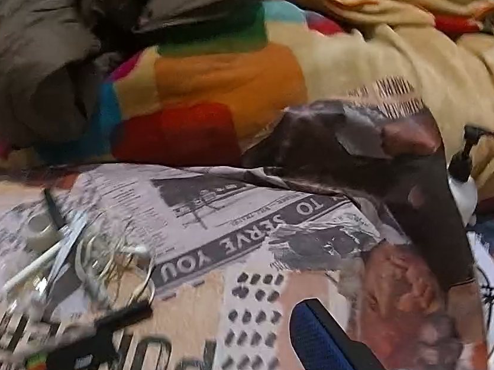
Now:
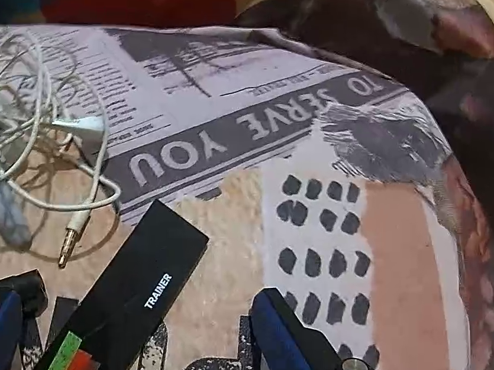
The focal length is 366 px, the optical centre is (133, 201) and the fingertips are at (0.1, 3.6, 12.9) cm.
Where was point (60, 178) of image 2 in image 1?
[126, 276]
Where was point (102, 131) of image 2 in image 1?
[147, 253]
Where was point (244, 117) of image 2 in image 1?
[223, 240]
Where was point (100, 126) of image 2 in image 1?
[147, 251]
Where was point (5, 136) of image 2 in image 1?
[99, 256]
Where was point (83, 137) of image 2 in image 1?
[138, 256]
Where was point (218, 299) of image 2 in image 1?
[196, 332]
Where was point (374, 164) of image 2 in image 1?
[298, 261]
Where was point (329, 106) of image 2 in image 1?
[278, 226]
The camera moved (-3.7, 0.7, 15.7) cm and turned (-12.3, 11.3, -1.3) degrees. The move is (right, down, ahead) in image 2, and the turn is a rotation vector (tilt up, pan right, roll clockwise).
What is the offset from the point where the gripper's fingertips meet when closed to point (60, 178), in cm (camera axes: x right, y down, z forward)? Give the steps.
Same point in image 1: (126, 276)
Lens distortion: too large to triangulate
Depth by eye ≈ 15.4 cm
Right of the camera = (x - centre x) × depth / focal length = (60 - 133) × 15.4 / 366 = -3.1 cm
Down from the camera = (y - centre y) × depth / focal length = (178 - 201) × 15.4 / 366 = -1.0 cm
From the fingertips = (right, down, depth) - fingertips = (-3.1, -1.0, 15.4) - (0.1, 3.6, 12.9) = (-3.2, -4.6, 2.5) cm
If I closed now, would that point be between the fingertips? no
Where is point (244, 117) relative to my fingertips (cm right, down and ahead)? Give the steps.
Same point in image 1: (223, 240)
Lens distortion: small
With the camera's turn undone = (223, 240) rotated by (12.3, -11.3, 1.3) degrees = (149, 162)
Shift in x = 149 - 244 = -95 px
Pixels from centre = 149 - 133 = 16 px
Depth = (focal length × move right - pixels from centre × move ahead) / shift = (366 × (-3.7) - 16 × 15.7) / (-95) = (-1354.2 - 251.2) / (-95) = -1605.4 / (-95) = 16.9 cm
Right of the camera ≈ 5.3 cm
Down from the camera ≈ -4.1 cm
From the fingertips = (right, down, depth) - fingertips = (5.3, -4.1, 16.9) - (0.1, 3.6, 12.9) = (5.2, -7.7, 4.0) cm
If I closed now, would that point be between the fingertips? no
